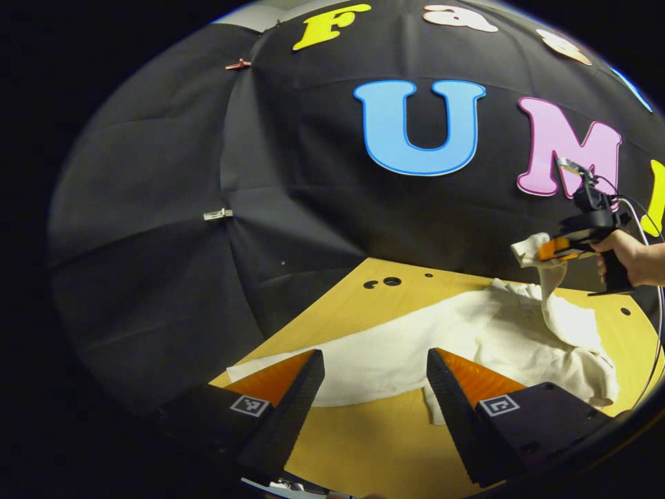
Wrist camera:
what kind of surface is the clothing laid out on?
it's lying on a light wood-coloured tabletop with a few holes in it.
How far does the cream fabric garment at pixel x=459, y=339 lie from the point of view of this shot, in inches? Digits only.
13.6
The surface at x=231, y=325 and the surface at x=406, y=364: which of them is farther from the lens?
surface at x=231, y=325
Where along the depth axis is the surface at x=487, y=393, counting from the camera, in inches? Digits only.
2.6
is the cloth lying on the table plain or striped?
plain
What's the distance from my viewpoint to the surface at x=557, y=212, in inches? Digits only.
13.0
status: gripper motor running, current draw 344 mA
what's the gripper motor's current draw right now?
the gripper motor is drawing 344 mA.
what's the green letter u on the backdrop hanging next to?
the u is blue, and it's next to a pink m
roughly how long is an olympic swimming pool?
an olympic swimming pool is 50 metres long.
